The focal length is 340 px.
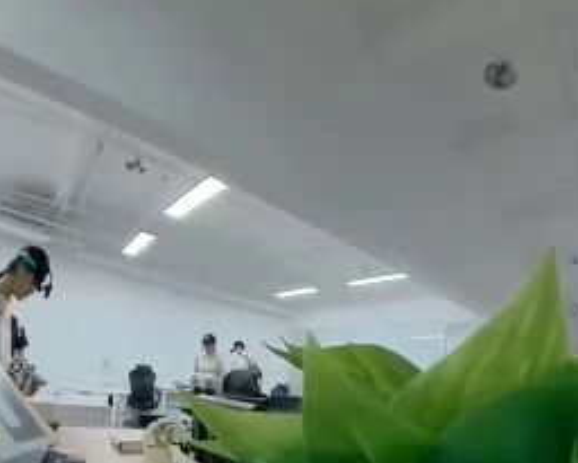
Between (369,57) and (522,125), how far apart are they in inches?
59.12

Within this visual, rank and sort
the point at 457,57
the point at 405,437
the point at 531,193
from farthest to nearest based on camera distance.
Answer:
1. the point at 531,193
2. the point at 457,57
3. the point at 405,437

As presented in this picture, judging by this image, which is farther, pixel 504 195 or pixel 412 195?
pixel 504 195

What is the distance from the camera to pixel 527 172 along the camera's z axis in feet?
10.34

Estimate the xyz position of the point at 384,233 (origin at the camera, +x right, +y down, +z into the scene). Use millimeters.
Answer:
(742, -2, 2741)

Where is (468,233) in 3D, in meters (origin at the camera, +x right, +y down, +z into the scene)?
(1.881, -0.062, 3.429)

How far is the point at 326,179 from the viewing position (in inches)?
95.46

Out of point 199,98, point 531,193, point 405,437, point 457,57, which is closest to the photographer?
point 405,437

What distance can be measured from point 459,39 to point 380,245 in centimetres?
167.9

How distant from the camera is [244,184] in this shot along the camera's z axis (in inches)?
83.78

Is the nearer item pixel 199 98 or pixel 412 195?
pixel 199 98

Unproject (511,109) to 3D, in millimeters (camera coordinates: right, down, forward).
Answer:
(1783, -1211, 2650)

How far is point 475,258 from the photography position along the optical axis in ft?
11.53

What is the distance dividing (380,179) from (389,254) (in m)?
0.60

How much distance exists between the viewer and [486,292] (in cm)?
371.2

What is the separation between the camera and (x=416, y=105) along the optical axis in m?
2.89

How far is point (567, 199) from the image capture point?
314.3cm

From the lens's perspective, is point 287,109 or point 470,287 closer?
point 287,109

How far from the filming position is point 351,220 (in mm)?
2547

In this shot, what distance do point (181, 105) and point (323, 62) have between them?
3.272ft

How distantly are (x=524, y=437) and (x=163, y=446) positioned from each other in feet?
4.85

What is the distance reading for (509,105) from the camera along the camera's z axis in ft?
8.63
